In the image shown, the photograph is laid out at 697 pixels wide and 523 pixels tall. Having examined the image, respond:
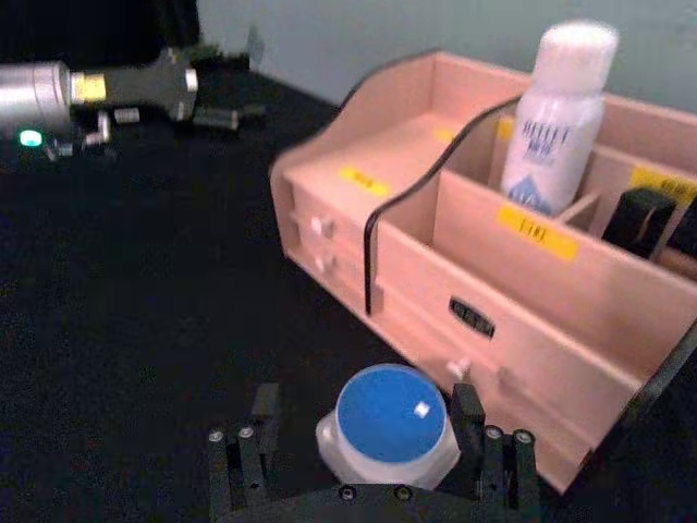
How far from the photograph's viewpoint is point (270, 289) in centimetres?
36.0

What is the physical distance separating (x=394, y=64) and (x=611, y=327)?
10.26 inches

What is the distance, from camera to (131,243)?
0.414 m

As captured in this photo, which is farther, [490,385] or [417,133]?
[417,133]

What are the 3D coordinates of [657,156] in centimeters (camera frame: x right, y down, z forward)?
(20.5, -6.9, 27.9)

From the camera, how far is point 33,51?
2.497ft

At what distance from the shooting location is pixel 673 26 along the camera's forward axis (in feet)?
1.048

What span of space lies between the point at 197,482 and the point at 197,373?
7.6 centimetres

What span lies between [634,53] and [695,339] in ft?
0.911

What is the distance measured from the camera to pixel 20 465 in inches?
10.04

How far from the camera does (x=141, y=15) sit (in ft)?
2.751

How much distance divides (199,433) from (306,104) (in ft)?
1.789

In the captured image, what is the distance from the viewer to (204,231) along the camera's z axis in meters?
0.425

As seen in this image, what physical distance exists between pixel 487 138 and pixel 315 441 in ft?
0.765

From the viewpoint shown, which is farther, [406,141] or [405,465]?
[406,141]

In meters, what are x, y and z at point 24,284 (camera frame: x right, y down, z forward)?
(-0.283, 0.020, 0.374)

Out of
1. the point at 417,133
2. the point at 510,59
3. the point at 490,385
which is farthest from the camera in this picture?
the point at 510,59

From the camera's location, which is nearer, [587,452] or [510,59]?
[587,452]

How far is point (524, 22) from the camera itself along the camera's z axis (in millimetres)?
401

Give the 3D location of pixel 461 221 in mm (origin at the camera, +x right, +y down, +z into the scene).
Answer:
(78, -27, 289)

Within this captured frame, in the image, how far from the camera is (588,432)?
205 mm

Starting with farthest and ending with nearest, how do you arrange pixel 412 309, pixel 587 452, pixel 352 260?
pixel 352 260
pixel 412 309
pixel 587 452

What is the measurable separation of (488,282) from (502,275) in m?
0.014
